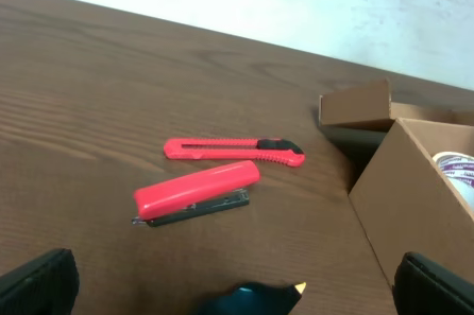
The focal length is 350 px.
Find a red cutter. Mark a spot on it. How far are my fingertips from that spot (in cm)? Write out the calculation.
Where the fingertips would meet: pixel (231, 270), depth ≈ 9.5 cm
Red cutter: pixel (277, 151), depth ≈ 36.1 cm
Forward = object depth - fingertip depth = 36.1 - 9.5 = 26.6 cm
Right of the fingertips ≈ 4.6 cm
Down from the fingertips ≈ -3.1 cm
Total distance = √(forward² + right² + down²) = √(26.6² + 4.6² + (-3.1)²) = 27.2 cm
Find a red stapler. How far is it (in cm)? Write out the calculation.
Location: (185, 198)
Edge pixels: (138, 208), (258, 179)
Size in the image = √((258 - 138)² + (208 - 179)²) = 123 px
Actual size ≈ 9.9 cm
Distance from the camera = focal length · actual size / size in the image = 350 · 9.9 / 123 = 28.2 cm
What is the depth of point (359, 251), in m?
0.301
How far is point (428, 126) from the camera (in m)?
0.306
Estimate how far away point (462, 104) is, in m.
0.585
